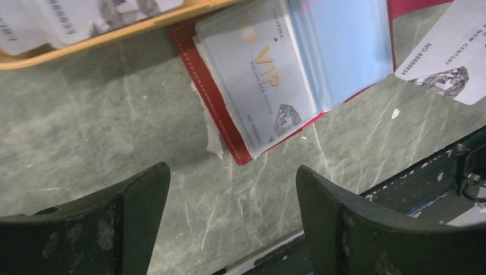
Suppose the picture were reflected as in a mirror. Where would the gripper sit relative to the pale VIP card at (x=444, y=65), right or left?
right

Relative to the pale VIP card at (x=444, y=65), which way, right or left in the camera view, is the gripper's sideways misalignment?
left

